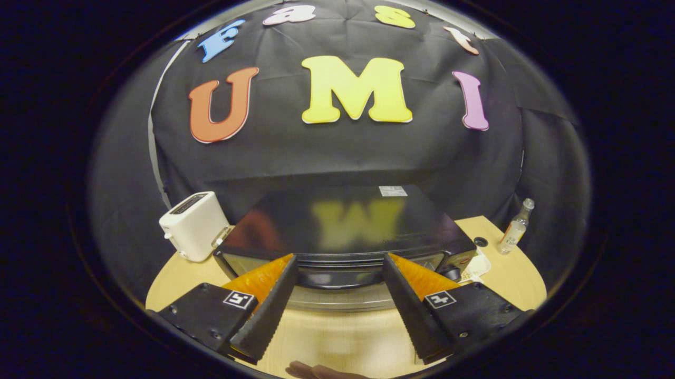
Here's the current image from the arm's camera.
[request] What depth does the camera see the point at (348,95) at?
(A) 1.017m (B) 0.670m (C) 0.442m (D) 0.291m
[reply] (C)
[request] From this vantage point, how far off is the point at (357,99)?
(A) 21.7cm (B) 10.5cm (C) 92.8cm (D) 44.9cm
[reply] (D)
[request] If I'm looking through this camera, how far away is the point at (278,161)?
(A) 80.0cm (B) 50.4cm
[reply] (B)
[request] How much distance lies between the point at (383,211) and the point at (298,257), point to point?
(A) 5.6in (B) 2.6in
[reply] (A)
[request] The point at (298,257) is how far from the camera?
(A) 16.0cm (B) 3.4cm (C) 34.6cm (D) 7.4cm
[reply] (A)
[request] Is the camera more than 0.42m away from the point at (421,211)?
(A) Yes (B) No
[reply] (B)
